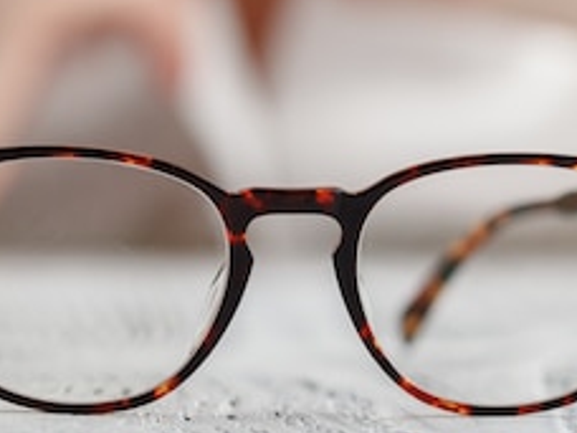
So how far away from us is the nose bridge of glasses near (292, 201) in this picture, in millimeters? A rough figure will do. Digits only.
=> 399
